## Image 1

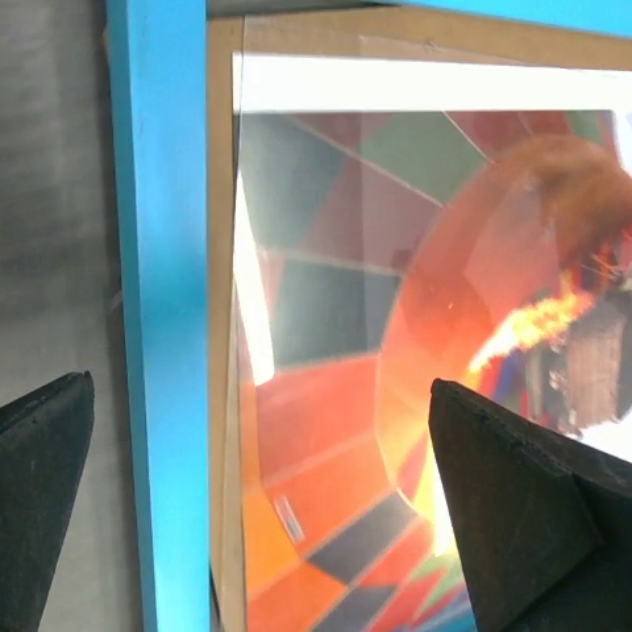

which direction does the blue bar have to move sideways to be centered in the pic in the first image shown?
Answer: right
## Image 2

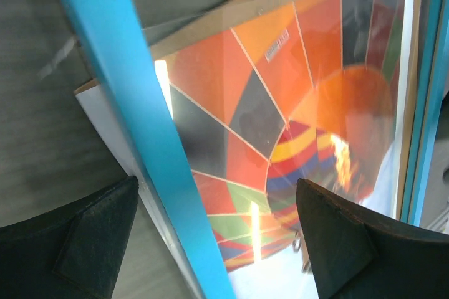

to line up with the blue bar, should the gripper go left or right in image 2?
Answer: right
